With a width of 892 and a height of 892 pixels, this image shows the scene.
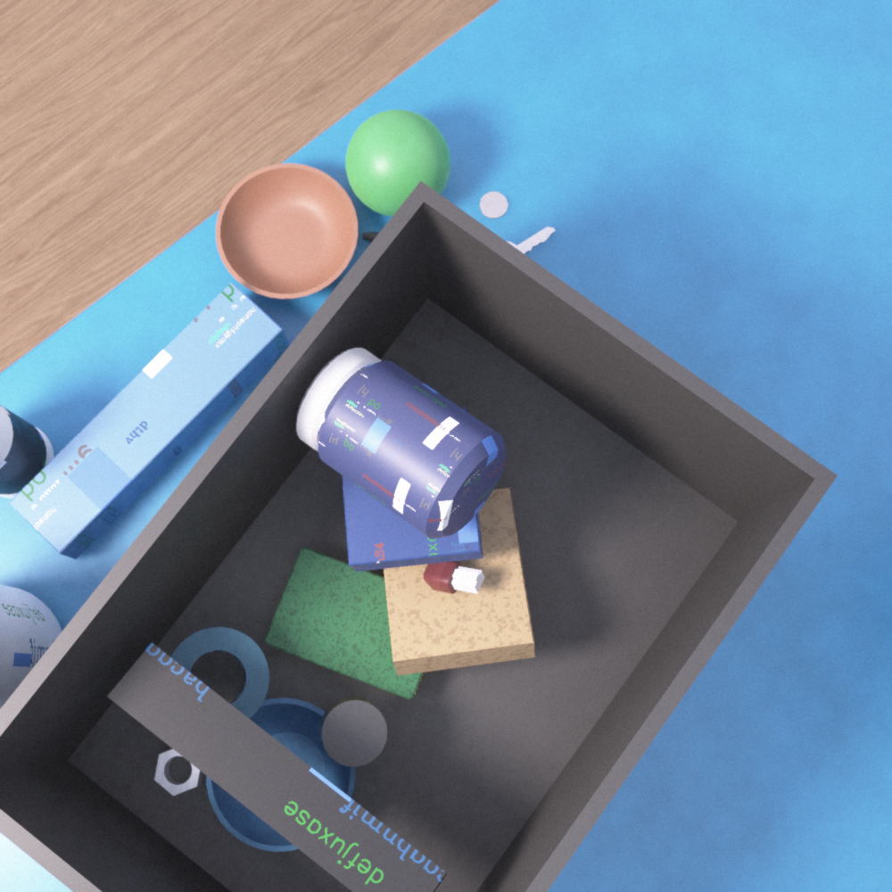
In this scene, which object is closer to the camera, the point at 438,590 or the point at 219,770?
the point at 219,770

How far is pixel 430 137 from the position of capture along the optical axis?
784 mm

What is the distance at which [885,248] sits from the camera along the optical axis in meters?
0.832

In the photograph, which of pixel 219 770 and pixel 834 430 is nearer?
pixel 219 770

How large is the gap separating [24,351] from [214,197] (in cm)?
29.7

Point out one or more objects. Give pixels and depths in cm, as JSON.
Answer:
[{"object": "coin", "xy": [493, 205], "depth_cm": 83.5}, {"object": "bowl", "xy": [286, 230], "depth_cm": 83.0}]

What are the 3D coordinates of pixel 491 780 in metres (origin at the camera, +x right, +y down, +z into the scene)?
(0.028, 0.202, 0.766)

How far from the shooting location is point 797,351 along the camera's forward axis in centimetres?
81.9

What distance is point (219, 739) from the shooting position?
0.657m

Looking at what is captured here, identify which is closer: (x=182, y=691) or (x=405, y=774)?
(x=182, y=691)

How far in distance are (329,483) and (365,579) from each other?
0.072 meters

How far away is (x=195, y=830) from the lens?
0.761 m

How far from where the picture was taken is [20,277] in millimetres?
1549

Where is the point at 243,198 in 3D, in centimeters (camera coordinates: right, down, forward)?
(-13.1, -16.0, 82.0)

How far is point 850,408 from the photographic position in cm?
81.2

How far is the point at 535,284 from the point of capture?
2.153 ft

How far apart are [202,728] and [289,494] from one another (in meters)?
0.184

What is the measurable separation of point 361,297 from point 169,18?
43.03 inches
